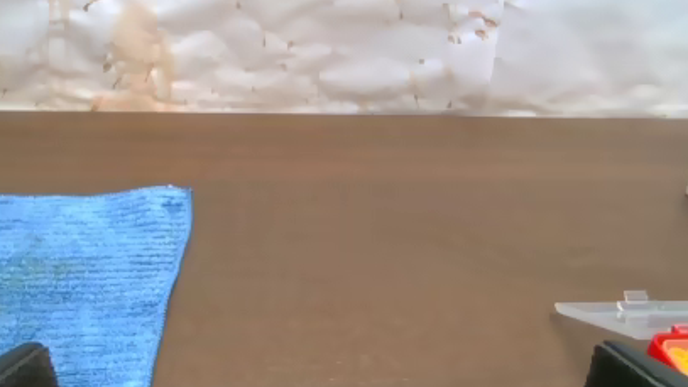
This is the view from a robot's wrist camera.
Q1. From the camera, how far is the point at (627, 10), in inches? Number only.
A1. 24.4

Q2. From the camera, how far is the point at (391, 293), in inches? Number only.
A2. 14.7

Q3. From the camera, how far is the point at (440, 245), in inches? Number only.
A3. 16.6

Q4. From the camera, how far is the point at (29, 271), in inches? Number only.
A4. 13.6

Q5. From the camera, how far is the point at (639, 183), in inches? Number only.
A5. 21.1

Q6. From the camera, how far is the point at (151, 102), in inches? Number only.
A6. 23.0

